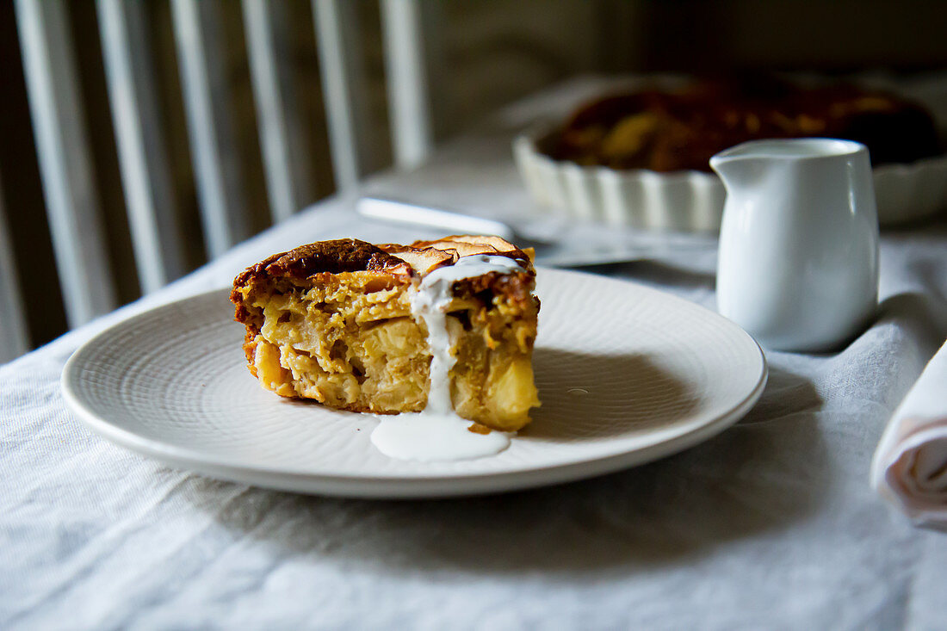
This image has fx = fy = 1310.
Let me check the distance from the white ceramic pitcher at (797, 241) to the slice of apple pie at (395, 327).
Looks like 14.3 cm.

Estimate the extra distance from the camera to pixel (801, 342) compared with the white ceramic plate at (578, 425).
Something like 7.1 cm.

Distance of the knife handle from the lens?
That's 59.8 cm.

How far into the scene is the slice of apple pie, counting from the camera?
The slice of apple pie sits about 39.8 cm away.

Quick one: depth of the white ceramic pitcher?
Estimated at 44.1 cm.

